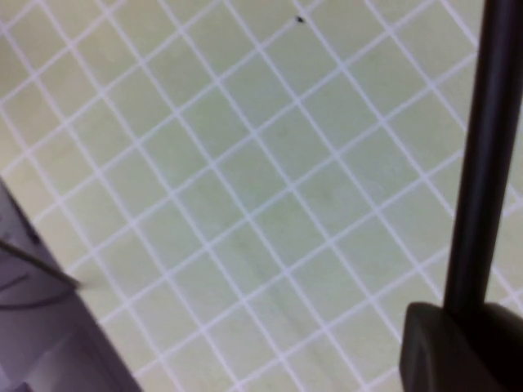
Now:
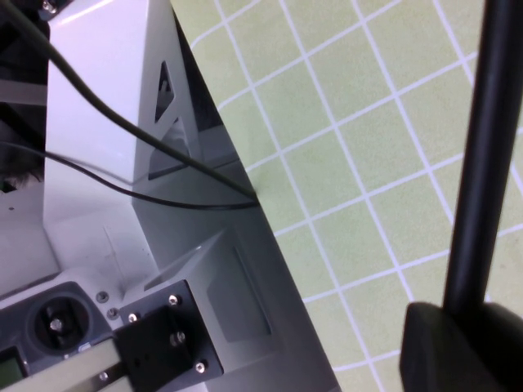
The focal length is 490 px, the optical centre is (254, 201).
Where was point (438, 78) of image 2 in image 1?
[201, 183]
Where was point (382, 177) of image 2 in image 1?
[177, 263]
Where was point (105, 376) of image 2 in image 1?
out of view
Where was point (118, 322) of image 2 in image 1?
out of view
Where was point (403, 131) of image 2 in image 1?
[185, 225]
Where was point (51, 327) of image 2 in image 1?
out of view
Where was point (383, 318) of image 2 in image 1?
[199, 380]
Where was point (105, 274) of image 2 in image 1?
out of view
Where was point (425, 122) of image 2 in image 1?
[199, 216]
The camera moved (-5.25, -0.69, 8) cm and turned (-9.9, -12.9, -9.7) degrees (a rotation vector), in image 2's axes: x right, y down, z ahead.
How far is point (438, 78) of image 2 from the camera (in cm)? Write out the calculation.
Same point in image 1: (201, 183)
Lens distortion: small
Corrected for the turn = (201, 183) rotated by (9.9, 12.9, 9.7) degrees = (323, 97)
Disparity in x = 323 - 438 = -115 px
Pixels from centre = 323 - 254 = 69 px
Depth = (focal length * move right - pixels from centre * move ahead) / disparity = (490 * (-5.25) - 69 * 8) / (-115) = (-2572.5 - 552) / (-115) = -3124.5 / (-115) = 27.2 cm
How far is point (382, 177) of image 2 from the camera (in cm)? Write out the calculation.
Same point in image 1: (177, 263)
Lens distortion: small
Corrected for the turn = (177, 263) rotated by (9.9, 12.9, 9.7) degrees = (286, 173)
Disparity in x = 286 - 382 = -96 px
Pixels from centre = 286 - 254 = 32 px
Depth = (focal length * move right - pixels from centre * move ahead) / disparity = (490 * (-5.25) - 32 * 8) / (-96) = (-2572.5 - 256) / (-96) = -2828.5 / (-96) = 29.5 cm
